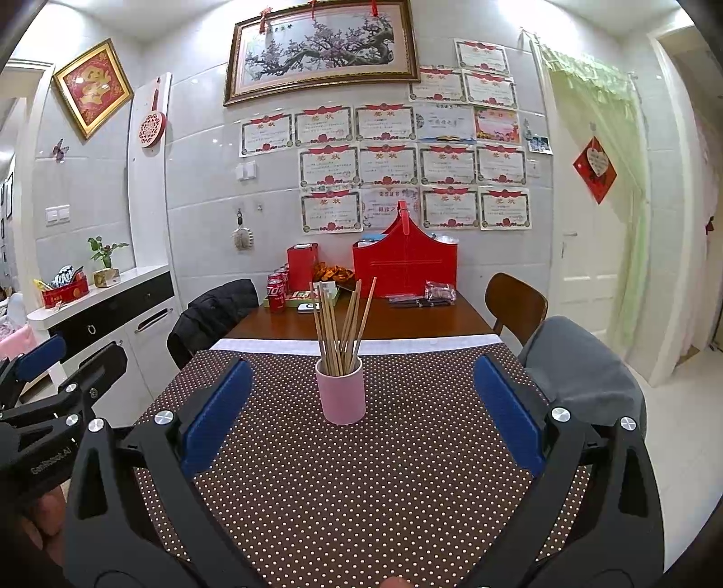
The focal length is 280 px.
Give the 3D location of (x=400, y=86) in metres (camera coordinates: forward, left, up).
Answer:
(1.043, -0.168, 0.877)

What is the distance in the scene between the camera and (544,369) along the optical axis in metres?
0.565

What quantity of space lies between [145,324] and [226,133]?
1046mm

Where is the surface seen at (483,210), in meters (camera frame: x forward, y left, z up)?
(1.171, -0.554, 0.316)

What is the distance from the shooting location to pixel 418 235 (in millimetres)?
1014

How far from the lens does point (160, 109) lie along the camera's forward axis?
105.5 centimetres

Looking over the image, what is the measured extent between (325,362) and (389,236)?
652 mm

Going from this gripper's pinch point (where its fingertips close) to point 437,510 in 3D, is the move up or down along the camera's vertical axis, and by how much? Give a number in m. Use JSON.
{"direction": "down", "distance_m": 0.263}

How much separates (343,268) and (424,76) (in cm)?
98.0

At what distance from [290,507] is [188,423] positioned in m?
0.333

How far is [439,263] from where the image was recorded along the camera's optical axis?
104.5 cm

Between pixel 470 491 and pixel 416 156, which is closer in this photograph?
pixel 470 491

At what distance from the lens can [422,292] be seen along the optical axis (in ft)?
3.546

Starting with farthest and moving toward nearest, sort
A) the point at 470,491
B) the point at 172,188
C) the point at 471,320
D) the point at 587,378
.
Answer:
the point at 172,188, the point at 471,320, the point at 587,378, the point at 470,491

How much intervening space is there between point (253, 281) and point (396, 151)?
917 mm

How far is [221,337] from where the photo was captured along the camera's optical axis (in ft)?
2.838

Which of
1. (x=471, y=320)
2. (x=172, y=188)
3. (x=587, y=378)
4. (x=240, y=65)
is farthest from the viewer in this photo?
(x=172, y=188)

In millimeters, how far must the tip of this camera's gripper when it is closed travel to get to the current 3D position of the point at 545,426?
86

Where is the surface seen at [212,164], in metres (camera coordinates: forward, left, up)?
(1.180, 0.762, 0.577)

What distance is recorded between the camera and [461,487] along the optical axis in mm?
289

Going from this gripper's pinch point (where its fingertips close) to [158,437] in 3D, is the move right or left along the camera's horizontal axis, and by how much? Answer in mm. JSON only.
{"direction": "left", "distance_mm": 62}

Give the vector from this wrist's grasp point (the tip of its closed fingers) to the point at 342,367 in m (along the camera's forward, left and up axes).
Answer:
(0.346, 0.037, -0.120)

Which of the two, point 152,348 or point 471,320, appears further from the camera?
point 152,348

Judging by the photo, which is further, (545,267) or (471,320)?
(545,267)

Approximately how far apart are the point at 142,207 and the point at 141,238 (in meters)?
0.185

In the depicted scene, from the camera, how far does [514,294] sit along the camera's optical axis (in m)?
0.938

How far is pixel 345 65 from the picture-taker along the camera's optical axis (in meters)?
1.015
